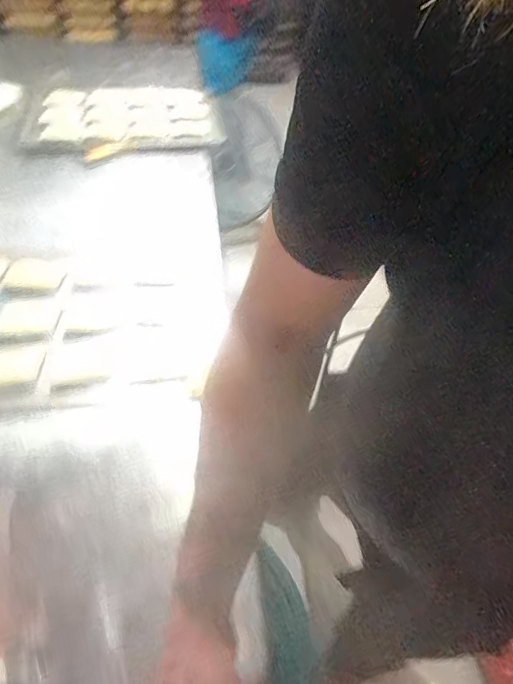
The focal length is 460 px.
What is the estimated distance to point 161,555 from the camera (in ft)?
1.589

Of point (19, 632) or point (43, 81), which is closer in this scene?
point (19, 632)

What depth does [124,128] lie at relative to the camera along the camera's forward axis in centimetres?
93.4

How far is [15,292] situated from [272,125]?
119.9cm

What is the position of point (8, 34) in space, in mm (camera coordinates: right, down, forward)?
(-730, -902, 1353)

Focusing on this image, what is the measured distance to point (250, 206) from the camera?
1829 mm

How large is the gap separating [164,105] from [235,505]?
2.937 ft

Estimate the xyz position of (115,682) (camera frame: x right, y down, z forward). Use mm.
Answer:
(-126, 303, 417)

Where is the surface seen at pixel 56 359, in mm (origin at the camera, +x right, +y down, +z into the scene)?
(-265, 23, 614)

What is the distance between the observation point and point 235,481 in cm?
37.3

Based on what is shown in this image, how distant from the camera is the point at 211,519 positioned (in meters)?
0.362

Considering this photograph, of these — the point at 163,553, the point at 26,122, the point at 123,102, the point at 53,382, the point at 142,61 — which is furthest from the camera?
the point at 142,61

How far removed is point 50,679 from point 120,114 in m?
0.954

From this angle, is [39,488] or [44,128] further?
[44,128]

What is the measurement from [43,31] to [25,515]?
1648 mm

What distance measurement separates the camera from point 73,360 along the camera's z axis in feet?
2.031

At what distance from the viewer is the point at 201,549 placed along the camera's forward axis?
13.86 inches

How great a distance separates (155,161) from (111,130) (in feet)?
0.347

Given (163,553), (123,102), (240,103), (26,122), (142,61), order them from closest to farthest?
(163,553), (26,122), (123,102), (142,61), (240,103)

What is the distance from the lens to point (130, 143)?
92.0 cm

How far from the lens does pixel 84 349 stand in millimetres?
637

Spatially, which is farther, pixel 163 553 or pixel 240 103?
pixel 240 103

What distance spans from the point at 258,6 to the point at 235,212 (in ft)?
3.353
